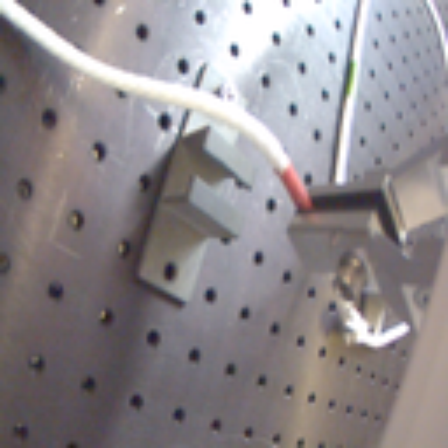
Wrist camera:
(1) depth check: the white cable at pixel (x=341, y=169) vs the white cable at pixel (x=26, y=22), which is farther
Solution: white cable at pixel (x=341, y=169)
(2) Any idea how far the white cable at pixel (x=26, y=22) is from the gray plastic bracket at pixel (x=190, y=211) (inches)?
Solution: 3.5
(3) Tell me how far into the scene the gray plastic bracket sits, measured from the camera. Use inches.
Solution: 6.1
